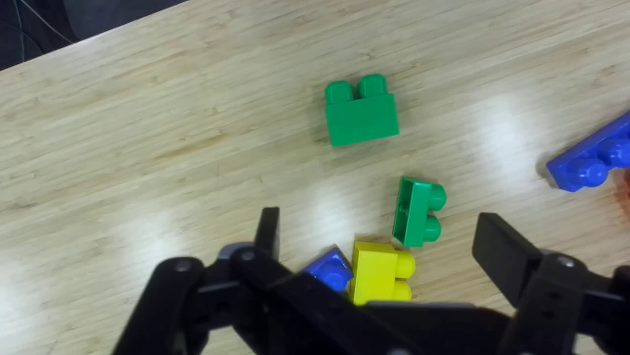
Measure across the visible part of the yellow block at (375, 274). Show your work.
Real span ≈ 5.7 cm
Endpoints: (353, 272), (408, 278)
Span in pixels = √((408 - 353)² + (278 - 272)²) = 55 px
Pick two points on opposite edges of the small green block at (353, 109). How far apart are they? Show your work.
Real span ≈ 6.3 cm
Endpoints: (326, 115), (395, 102)
Span in pixels = √((395 - 326)² + (115 - 102)²) = 70 px
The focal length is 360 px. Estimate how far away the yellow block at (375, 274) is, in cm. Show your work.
Distance = focal length · real span / span in pixels = 360 · 5.7 / 55 = 37.3 cm
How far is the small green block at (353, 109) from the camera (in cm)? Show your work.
Distance = focal length · real span / span in pixels = 360 · 6.3 / 70 = 32.4 cm
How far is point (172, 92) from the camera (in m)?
0.353
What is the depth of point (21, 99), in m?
0.353
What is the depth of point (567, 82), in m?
0.352
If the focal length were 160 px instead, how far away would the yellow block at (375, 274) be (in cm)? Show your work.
Distance = focal length · real span / span in pixels = 160 · 5.7 / 55 = 16.6 cm
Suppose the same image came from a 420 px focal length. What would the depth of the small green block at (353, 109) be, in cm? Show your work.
Distance = focal length · real span / span in pixels = 420 · 6.3 / 70 = 37.8 cm
